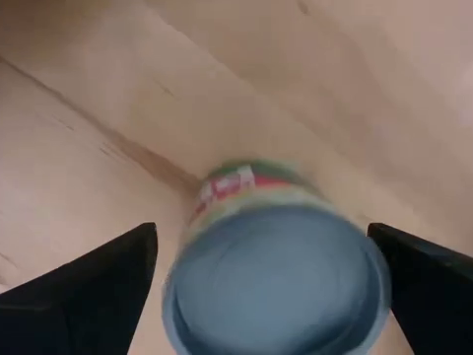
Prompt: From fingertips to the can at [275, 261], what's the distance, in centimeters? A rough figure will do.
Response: 2 cm.

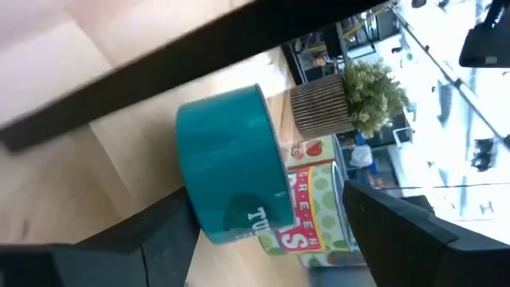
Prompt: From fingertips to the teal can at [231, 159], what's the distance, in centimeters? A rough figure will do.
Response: 3 cm.

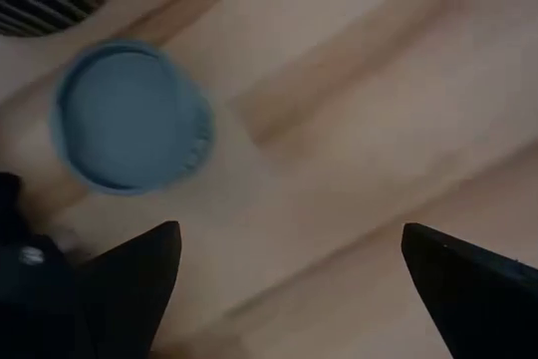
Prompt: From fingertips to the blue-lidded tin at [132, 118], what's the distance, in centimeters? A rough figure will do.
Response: 9 cm.

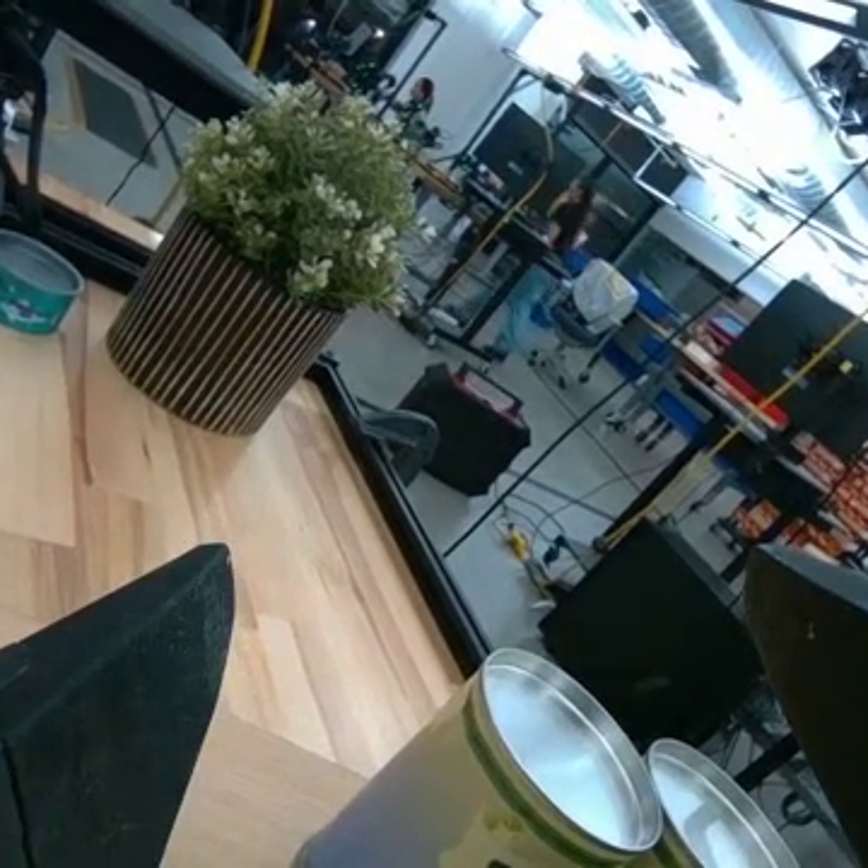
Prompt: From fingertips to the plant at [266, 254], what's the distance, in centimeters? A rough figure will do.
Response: 41 cm.

